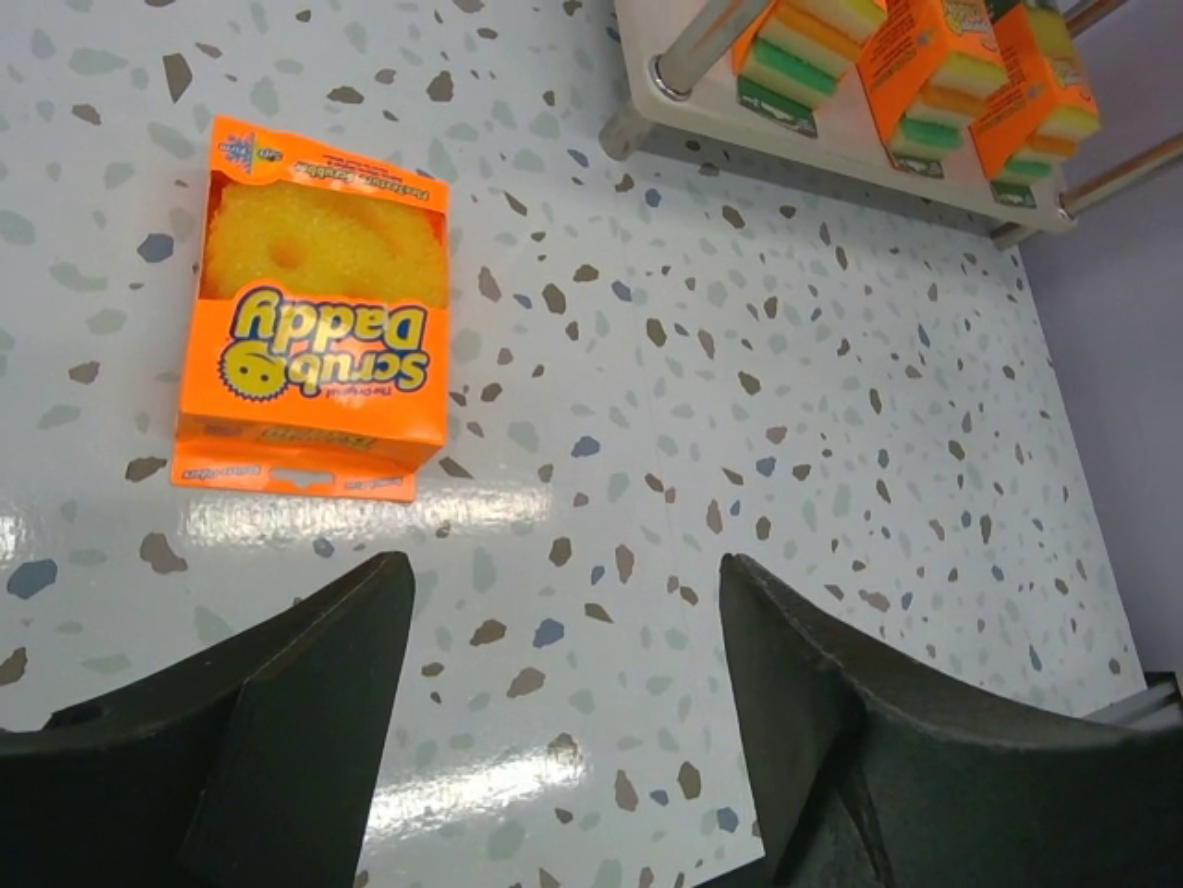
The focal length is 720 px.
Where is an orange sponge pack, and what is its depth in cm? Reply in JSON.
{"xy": [315, 387], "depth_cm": 29.1}
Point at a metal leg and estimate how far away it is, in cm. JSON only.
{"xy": [692, 56], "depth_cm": 39.3}
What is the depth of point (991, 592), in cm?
56.1
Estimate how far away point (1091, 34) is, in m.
0.685
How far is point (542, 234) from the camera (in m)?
0.423
